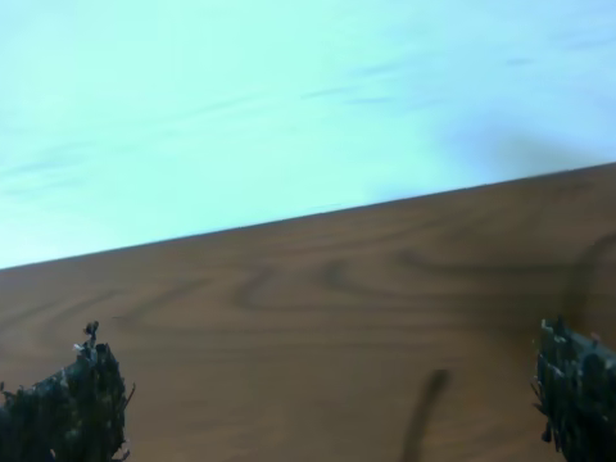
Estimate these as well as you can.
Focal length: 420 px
Measured point to point, the surface at (x=1, y=89) and the surface at (x=153, y=425) are 31cm apart.
Along the camera's viewing axis, the surface at (x=503, y=434) is 28cm out.
The range from the camera to the surface at (x=153, y=425) is 37cm.
The picture puts the surface at (x=1, y=89) at a depth of 35cm.
In this image, the depth of the surface at (x=596, y=99) is roughly 33cm.
Of the surface at (x=381, y=288) and the surface at (x=158, y=19), the more distant from the viewpoint is the surface at (x=381, y=288).
The distance between the lens and the surface at (x=429, y=336) is 33cm.
